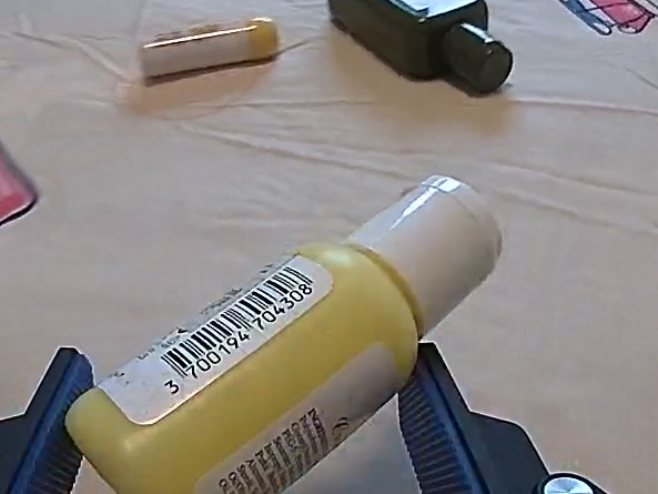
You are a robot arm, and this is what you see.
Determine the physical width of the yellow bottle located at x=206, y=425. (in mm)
approx. 28 mm
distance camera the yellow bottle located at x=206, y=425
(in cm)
approx. 9.1 cm
